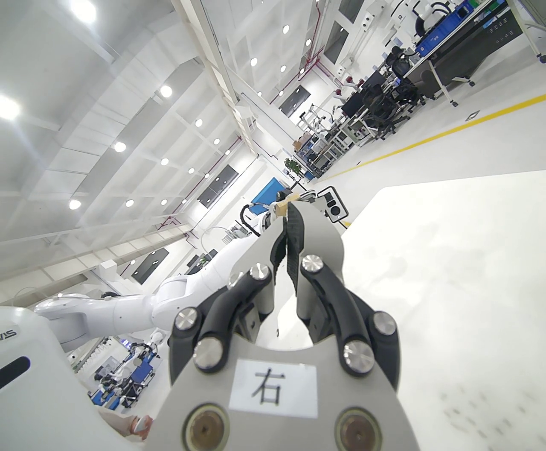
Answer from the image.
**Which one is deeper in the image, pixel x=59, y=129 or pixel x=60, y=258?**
pixel x=60, y=258

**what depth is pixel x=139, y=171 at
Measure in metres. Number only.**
4.64

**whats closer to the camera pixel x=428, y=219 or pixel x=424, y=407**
pixel x=424, y=407

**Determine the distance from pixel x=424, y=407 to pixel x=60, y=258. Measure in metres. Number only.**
6.23

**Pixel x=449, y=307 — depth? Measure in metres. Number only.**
0.27

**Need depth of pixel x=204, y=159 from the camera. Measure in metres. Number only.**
6.44

